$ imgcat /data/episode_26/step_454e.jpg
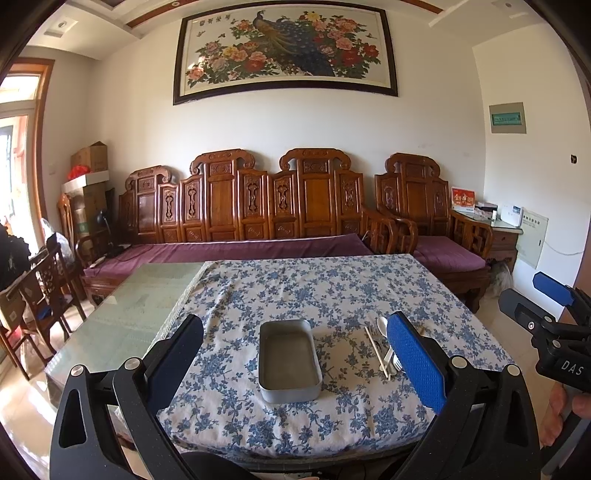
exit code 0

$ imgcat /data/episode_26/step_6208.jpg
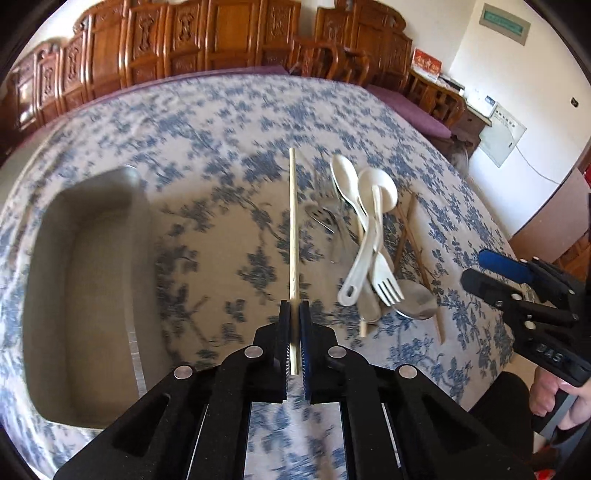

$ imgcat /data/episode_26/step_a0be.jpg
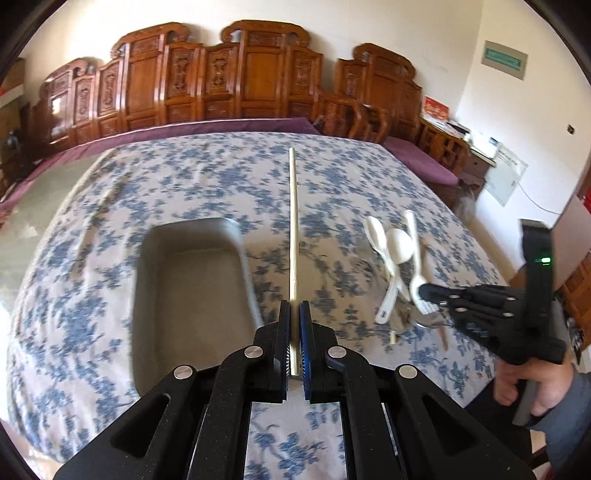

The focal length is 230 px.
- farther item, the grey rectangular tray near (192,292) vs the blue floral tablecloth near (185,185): the blue floral tablecloth
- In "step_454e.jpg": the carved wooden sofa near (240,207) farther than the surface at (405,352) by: 1527 millimetres
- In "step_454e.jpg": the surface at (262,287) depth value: 800 millimetres
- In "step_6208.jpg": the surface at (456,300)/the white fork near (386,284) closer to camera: the white fork near (386,284)
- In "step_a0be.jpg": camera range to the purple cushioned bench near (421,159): 1059 millimetres
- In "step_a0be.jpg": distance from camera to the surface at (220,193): 388 millimetres
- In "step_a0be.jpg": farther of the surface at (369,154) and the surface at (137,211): the surface at (369,154)
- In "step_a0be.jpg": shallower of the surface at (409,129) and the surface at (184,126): the surface at (184,126)
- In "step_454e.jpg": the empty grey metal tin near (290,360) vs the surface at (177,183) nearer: the empty grey metal tin near (290,360)
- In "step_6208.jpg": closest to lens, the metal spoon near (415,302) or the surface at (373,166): the metal spoon near (415,302)
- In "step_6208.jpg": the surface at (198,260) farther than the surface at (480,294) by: 58 millimetres
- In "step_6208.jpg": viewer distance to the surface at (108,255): 162 millimetres
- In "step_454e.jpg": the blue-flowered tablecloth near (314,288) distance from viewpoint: 786 millimetres
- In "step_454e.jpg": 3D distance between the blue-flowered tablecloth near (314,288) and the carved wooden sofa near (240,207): 1057 millimetres
